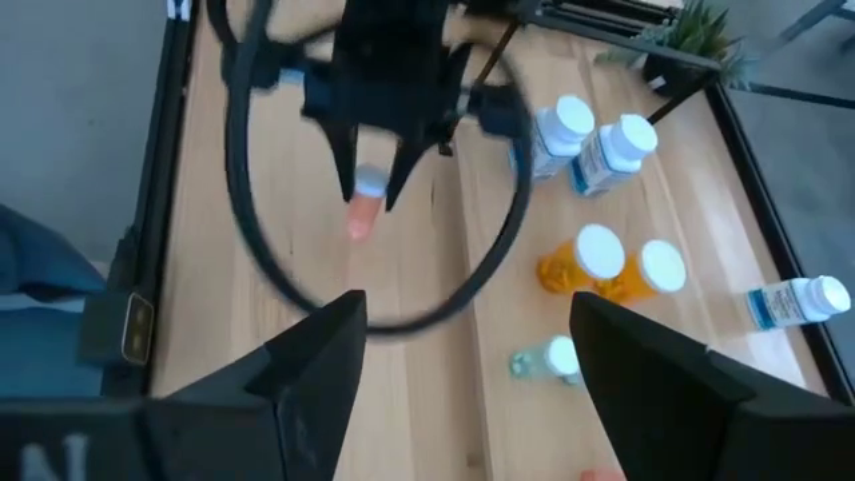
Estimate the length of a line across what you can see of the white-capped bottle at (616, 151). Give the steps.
Physical size ≈ 8.9 cm
Edge pixels: (577, 191), (647, 121)
Apparent size = √((647 - 577)² + (191 - 121)²) = 99 px
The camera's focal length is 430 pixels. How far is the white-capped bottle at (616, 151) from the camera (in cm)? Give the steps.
Depth = focal length · physical size / apparent size = 430 · 8.9 / 99 = 38.7 cm
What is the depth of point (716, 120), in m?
0.66
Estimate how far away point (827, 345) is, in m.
0.52
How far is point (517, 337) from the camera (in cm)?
36.7
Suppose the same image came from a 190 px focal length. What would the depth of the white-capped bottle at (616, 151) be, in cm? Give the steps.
Depth = focal length · physical size / apparent size = 190 · 8.9 / 99 = 17.1 cm
